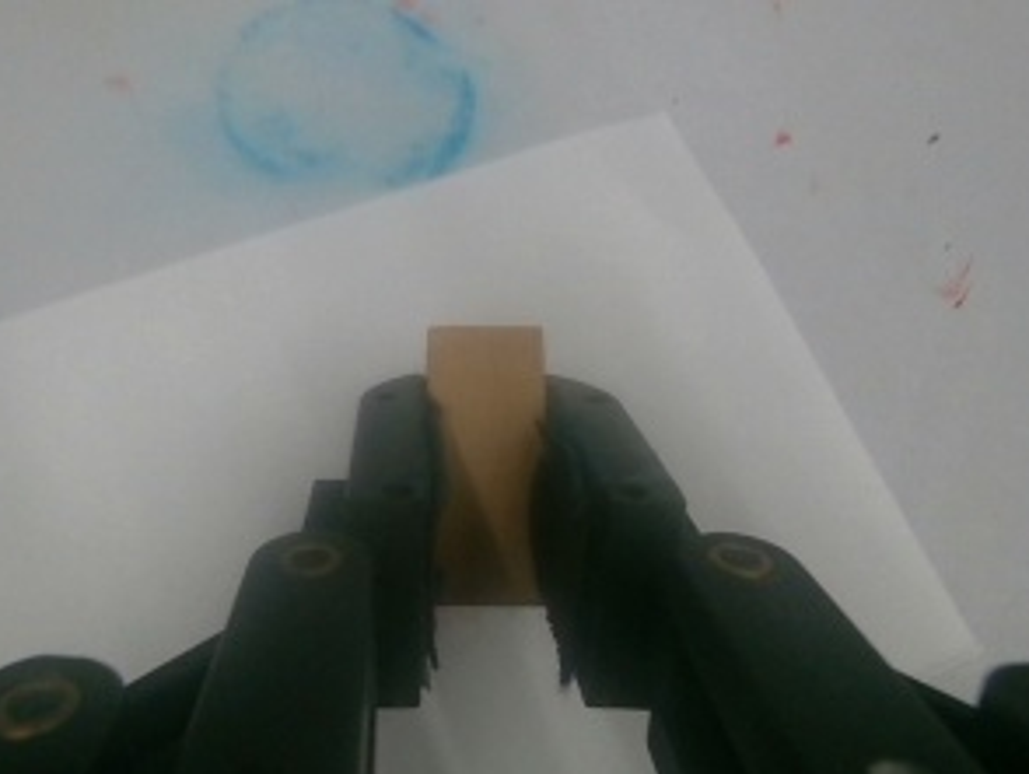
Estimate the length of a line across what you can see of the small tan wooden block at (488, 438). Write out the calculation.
Real size ≈ 3.5 cm
Edge pixels: (488, 327), (488, 604)
Size in pixels = 604 − 327 = 277 px
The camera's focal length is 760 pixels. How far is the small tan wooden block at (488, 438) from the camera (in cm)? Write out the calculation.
Distance from the camera = focal length × real size / size in pixels = 760 × 3.5 / 277 = 9.6 cm
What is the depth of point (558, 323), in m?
0.132
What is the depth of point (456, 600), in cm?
9.6
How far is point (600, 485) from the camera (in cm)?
7.9
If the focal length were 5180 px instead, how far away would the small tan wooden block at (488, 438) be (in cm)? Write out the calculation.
Distance from the camera = focal length × real size / size in pixels = 5180 × 3.5 / 277 = 65.5 cm
